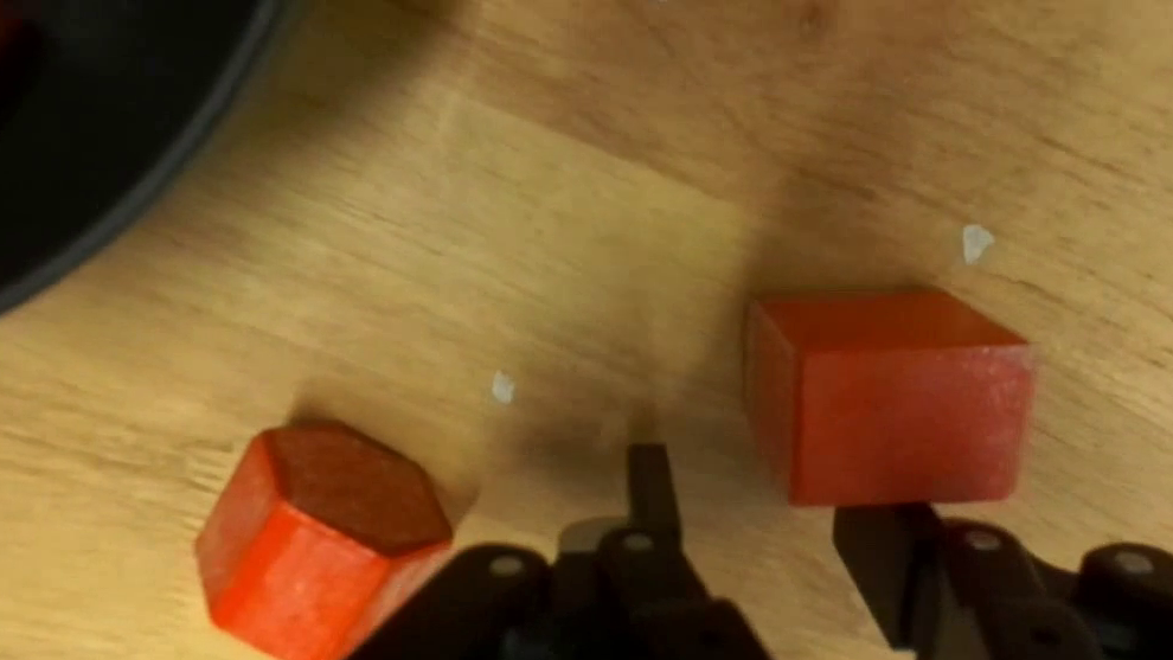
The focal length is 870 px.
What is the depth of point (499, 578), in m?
0.114
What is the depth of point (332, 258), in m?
0.158
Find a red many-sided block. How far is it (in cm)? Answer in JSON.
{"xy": [886, 371], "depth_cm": 12.7}
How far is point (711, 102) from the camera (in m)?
0.150
